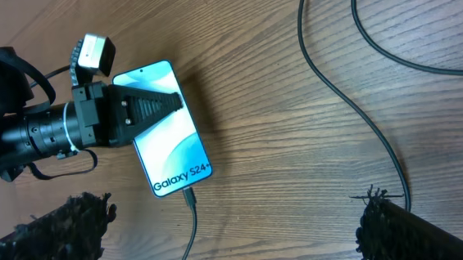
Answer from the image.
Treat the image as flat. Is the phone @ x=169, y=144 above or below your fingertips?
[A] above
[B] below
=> [A]
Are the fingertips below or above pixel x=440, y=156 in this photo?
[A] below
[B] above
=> [A]
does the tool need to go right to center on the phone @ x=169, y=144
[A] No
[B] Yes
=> [A]
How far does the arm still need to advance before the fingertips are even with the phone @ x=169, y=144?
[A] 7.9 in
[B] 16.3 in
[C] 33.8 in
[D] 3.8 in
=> [A]
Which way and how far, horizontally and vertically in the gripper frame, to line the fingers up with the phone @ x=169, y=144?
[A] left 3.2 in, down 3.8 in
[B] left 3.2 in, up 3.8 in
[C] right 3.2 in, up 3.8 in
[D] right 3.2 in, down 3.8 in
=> [A]
